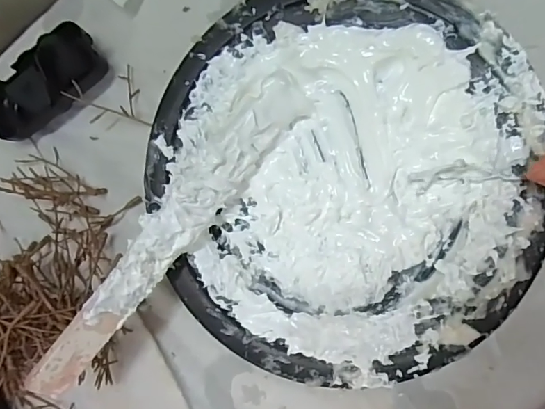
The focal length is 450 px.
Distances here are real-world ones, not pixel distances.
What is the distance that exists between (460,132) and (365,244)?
9.5 cm

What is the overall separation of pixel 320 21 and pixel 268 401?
28.0 cm

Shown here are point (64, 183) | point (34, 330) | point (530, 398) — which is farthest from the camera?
point (64, 183)

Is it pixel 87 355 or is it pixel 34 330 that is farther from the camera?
pixel 34 330

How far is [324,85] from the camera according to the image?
31.3cm

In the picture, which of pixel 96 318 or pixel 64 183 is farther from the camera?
pixel 64 183

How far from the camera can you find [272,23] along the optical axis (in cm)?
30.9

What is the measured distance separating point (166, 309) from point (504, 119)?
28.8 cm

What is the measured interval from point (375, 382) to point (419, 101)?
0.608 feet

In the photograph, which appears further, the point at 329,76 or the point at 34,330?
the point at 34,330

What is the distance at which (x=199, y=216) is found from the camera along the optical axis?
0.998 ft

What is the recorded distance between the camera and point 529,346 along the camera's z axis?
0.288 m

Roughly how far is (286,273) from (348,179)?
0.080 metres

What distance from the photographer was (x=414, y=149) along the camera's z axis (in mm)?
288

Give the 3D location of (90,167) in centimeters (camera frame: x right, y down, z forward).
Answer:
(-15.1, -3.1, 39.2)

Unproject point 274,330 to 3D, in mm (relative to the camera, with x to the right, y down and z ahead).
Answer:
(2, 86, 299)

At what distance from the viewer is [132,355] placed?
1.213 ft

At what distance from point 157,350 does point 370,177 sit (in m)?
0.216

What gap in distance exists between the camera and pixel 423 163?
0.284 meters

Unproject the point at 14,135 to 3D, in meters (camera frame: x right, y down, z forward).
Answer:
(-0.212, -0.057, 0.395)

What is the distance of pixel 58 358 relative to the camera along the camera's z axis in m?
0.297

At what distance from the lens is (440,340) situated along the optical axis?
0.879 feet

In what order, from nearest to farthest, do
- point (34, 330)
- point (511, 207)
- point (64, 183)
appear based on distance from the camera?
point (511, 207) → point (34, 330) → point (64, 183)
